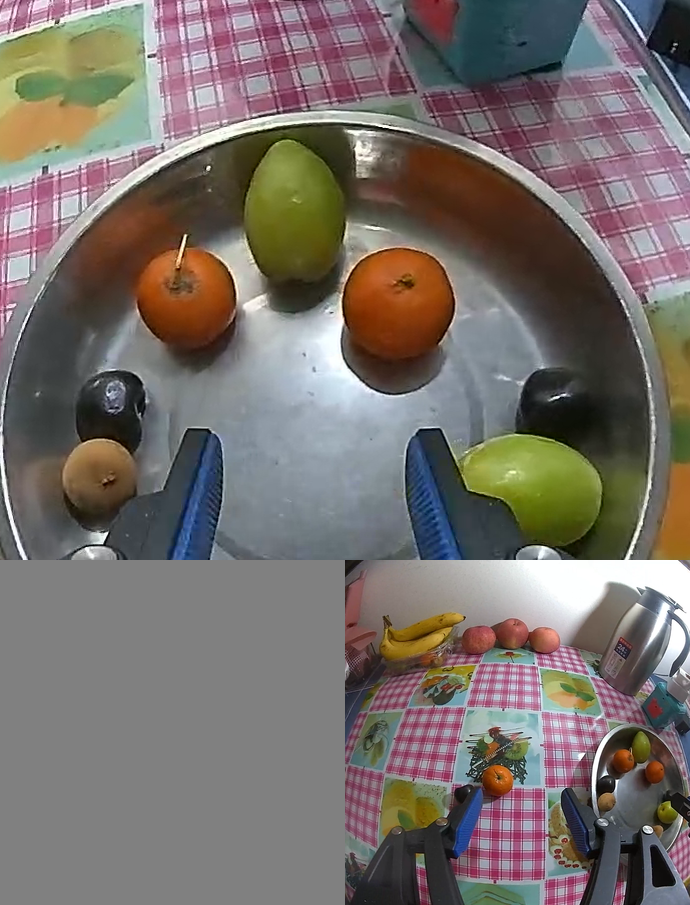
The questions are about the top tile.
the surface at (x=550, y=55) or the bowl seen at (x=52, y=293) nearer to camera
The bowl seen at (x=52, y=293).

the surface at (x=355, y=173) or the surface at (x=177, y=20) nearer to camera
The surface at (x=355, y=173).

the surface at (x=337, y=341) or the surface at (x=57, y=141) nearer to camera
The surface at (x=337, y=341).

